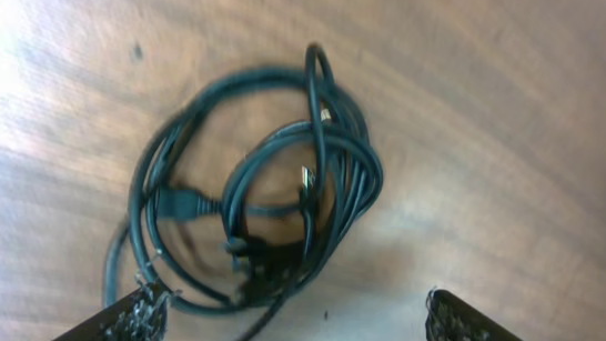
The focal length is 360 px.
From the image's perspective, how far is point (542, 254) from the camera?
0.38 m

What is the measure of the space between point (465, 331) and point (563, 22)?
0.38 m

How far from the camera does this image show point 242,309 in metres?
0.25

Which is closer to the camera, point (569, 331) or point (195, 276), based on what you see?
point (195, 276)

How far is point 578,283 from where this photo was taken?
0.42 meters

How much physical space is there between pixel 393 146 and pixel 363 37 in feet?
0.27

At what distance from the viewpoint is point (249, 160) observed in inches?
9.08

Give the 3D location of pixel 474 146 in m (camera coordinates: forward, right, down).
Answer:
(0.316, 0.150, -0.021)

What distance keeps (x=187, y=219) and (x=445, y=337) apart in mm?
173

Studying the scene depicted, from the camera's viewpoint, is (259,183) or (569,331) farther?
(569,331)

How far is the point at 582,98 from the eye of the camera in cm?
36.8

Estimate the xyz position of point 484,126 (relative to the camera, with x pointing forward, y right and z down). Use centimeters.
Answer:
(31.7, 16.0, -3.9)

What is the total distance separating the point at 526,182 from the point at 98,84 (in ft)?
1.22

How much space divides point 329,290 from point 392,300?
0.214ft

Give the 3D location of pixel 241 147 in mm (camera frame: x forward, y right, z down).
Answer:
(231, -39, -15)

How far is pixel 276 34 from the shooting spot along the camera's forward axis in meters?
0.23

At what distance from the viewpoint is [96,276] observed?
20.6 centimetres

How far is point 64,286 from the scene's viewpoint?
201 millimetres

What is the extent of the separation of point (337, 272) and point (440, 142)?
13.5cm

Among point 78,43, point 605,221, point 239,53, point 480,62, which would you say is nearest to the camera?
point 78,43

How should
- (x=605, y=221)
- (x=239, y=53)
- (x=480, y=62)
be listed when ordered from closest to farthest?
1. (x=239, y=53)
2. (x=480, y=62)
3. (x=605, y=221)

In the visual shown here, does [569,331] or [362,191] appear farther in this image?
[569,331]

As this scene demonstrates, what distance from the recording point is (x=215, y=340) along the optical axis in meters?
0.24
